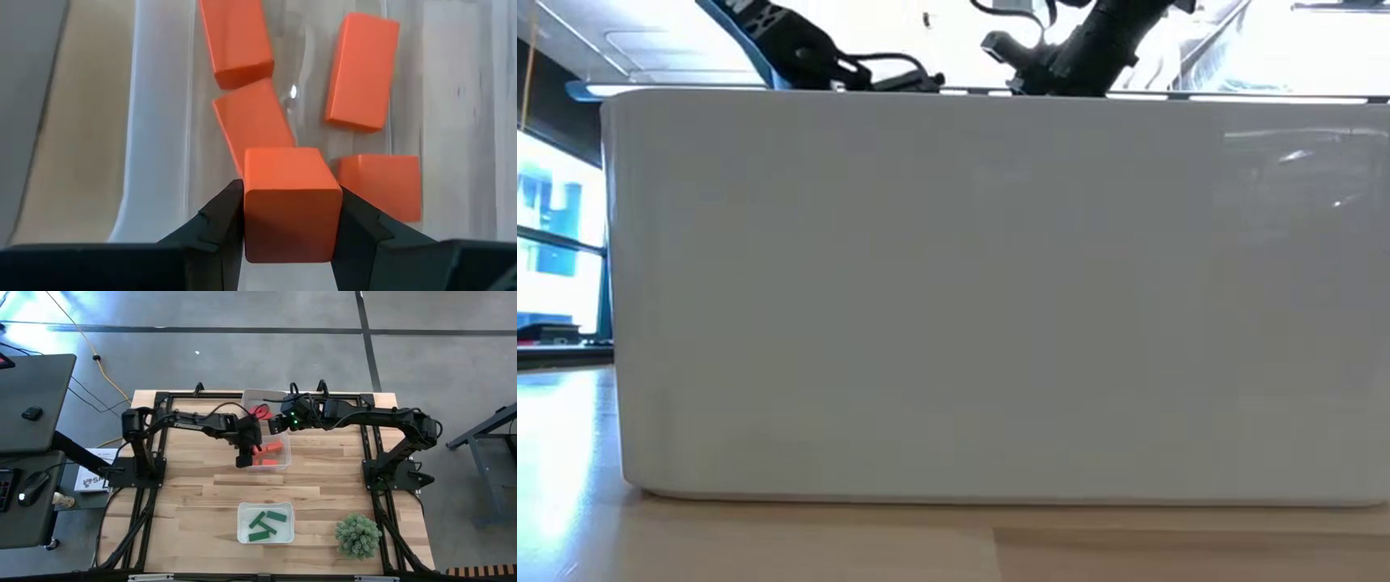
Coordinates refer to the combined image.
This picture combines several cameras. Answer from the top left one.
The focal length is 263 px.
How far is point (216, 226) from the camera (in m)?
0.067
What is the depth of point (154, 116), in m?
0.151
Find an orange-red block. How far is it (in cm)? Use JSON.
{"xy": [292, 182], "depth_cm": 8.2}
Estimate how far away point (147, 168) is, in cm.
14.8
